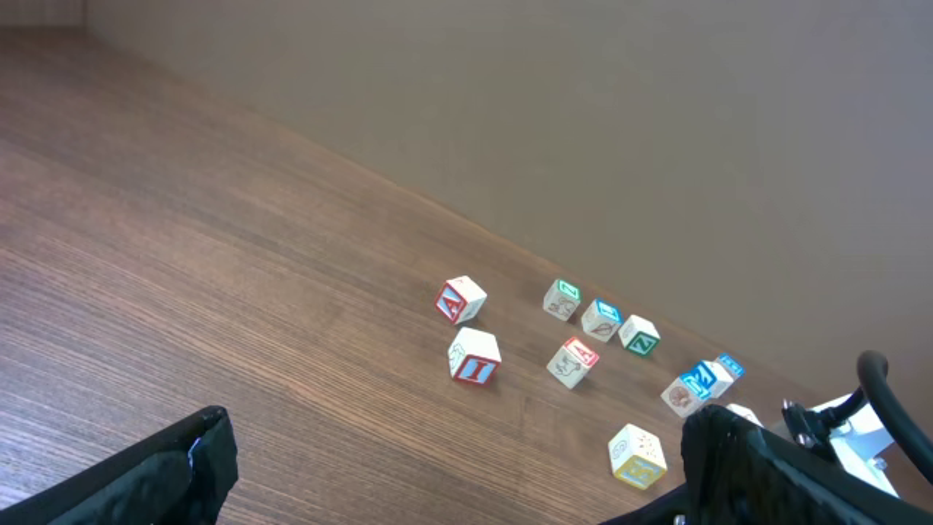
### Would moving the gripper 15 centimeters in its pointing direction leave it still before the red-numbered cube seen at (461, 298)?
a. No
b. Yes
b

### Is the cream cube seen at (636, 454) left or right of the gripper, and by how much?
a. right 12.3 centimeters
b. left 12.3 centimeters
a

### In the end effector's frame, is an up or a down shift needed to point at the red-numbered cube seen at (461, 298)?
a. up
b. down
b

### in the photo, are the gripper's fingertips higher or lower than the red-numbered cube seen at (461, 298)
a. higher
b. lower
b

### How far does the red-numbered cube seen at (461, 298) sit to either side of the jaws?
left 0.6 centimeters

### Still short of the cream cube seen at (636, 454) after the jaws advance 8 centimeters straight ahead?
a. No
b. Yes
b

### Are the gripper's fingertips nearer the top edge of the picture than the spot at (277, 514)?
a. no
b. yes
b

